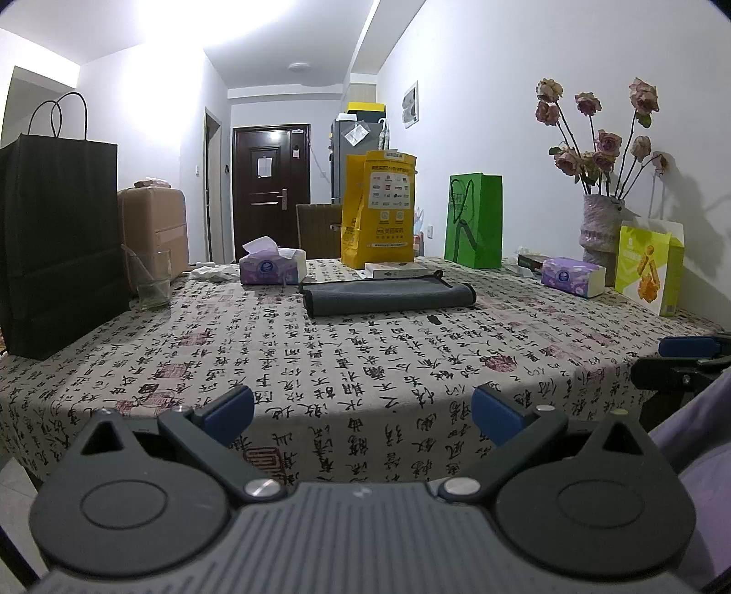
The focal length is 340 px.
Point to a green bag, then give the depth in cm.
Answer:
(475, 219), 88.8 cm

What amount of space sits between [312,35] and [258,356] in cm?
367.5

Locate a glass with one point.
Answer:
(149, 278)

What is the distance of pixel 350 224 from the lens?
90.7 centimetres

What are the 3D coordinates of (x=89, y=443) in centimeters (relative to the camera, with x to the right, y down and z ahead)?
(-7.1, 3.5, 6.1)

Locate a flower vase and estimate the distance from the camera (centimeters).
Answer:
(600,228), 71.0 centimeters

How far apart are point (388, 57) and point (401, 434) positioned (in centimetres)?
380.3

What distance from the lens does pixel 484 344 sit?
425 mm

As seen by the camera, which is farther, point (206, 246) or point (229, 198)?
point (229, 198)

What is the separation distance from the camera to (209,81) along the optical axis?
3.050 m

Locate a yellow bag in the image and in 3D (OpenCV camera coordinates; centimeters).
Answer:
[378, 210], at (3.7, -23.9, 83.5)

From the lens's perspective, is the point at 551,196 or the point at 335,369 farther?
the point at 551,196

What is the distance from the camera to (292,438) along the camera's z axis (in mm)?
281

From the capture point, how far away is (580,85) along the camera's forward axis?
0.780 meters

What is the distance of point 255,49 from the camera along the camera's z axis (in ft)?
9.335

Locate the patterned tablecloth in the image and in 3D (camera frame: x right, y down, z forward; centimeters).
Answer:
(319, 360), at (-5.1, 6.2, 38.5)

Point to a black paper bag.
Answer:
(60, 241)

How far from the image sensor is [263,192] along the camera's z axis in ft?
15.226

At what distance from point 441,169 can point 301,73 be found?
2.999m

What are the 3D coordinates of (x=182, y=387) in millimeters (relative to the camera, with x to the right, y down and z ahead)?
(-188, 84, 311)

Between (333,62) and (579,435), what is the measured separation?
448.1 cm

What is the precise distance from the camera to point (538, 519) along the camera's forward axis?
0.045 m

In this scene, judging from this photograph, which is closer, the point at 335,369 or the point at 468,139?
the point at 335,369
